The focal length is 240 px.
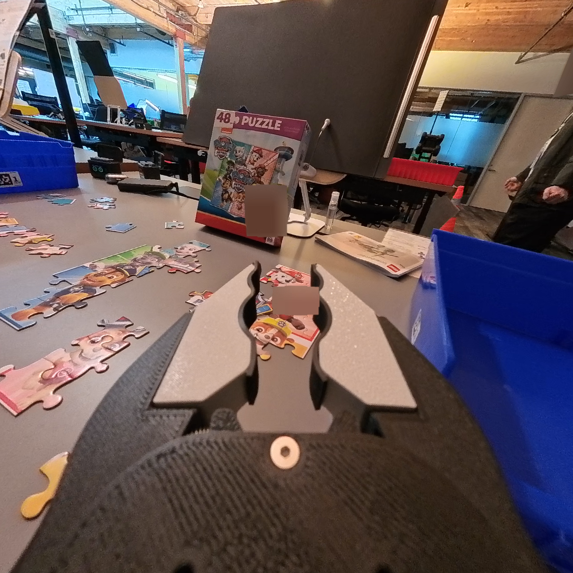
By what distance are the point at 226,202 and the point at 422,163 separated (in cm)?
148.4

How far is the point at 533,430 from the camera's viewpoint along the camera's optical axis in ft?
0.66

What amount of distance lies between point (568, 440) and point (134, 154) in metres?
3.98

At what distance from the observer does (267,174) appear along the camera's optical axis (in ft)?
1.39

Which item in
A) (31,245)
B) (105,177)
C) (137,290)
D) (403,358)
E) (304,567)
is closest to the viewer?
(304,567)

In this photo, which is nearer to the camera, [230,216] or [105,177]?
[230,216]

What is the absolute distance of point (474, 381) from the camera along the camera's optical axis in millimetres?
238

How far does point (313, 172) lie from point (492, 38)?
285.38 inches

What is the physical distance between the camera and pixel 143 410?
0.200ft

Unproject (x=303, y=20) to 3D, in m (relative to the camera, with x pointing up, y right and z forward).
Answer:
(0.493, 0.031, 0.445)

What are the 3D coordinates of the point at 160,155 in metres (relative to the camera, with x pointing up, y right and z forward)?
(0.428, -0.411, 0.782)

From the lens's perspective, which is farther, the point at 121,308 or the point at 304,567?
the point at 121,308

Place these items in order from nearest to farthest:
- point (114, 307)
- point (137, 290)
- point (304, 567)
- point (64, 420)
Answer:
point (304, 567)
point (64, 420)
point (114, 307)
point (137, 290)

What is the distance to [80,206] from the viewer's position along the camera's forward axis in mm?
514

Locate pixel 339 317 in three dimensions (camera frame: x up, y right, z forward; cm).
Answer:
(-1.2, 2.0, 9.2)

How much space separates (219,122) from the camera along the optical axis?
1.463ft

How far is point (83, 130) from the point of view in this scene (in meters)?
2.95

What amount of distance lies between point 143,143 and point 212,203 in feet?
8.29

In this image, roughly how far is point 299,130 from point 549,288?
1.349 feet

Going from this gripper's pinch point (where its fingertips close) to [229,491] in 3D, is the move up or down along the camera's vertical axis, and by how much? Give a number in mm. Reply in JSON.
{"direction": "down", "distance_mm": 52}

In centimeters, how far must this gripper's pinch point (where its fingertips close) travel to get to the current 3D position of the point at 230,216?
34.3

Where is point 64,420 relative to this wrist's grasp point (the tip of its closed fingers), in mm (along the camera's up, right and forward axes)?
(-104, -149, 8)

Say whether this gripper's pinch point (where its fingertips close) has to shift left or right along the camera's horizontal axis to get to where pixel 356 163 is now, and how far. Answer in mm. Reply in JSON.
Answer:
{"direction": "right", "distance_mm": 123}

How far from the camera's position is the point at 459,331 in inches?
12.06

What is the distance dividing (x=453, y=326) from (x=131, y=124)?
327.2cm

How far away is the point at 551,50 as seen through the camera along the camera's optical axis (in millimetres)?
4478

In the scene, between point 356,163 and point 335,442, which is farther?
point 356,163
